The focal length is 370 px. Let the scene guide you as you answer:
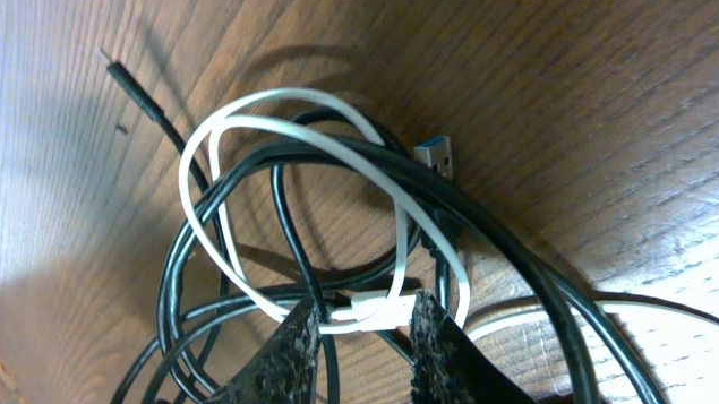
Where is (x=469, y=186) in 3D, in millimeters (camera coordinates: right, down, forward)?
(32, -5, 106)

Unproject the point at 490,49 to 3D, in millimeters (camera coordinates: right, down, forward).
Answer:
(33, -39, 92)

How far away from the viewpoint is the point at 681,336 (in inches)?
3.55

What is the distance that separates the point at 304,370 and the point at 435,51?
0.09 metres

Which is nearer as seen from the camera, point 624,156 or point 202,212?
point 624,156

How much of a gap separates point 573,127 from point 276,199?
0.10 meters

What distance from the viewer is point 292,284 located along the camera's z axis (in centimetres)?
14.9

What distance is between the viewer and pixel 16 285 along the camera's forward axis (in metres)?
0.43

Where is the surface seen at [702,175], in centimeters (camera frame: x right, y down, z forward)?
(7.4, -0.6, 7.9)

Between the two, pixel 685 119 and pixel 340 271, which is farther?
pixel 340 271

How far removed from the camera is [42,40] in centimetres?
21.4

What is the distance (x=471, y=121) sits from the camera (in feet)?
0.33

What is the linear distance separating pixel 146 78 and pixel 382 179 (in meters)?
0.14

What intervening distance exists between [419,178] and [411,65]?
1.42 inches

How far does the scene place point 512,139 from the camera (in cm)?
9.6

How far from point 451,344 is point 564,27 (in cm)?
7.4

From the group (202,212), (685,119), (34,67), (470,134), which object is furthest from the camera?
(34,67)

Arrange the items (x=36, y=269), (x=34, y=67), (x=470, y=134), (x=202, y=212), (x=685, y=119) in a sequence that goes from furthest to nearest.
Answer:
(x=36, y=269)
(x=34, y=67)
(x=202, y=212)
(x=470, y=134)
(x=685, y=119)

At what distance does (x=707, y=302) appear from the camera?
0.09 m

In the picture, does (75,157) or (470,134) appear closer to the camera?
(470,134)

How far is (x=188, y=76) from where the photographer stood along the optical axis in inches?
6.12

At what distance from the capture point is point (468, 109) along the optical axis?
100 millimetres

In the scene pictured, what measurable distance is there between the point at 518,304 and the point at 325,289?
6.8cm
